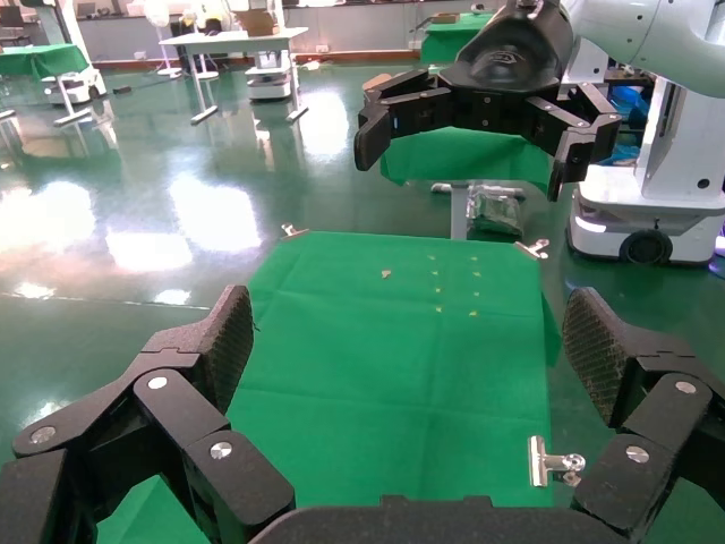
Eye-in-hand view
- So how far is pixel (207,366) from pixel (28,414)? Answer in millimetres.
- Best guess: 1665 millimetres.
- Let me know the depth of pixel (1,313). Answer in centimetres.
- Approximately 185.8 centimetres.
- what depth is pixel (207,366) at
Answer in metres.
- Pixel (207,366) sits about 0.121 metres away.
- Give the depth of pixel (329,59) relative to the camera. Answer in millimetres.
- 5607 millimetres.
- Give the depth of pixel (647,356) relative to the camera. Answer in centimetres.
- 11.4 centimetres.
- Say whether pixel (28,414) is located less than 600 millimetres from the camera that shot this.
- nope
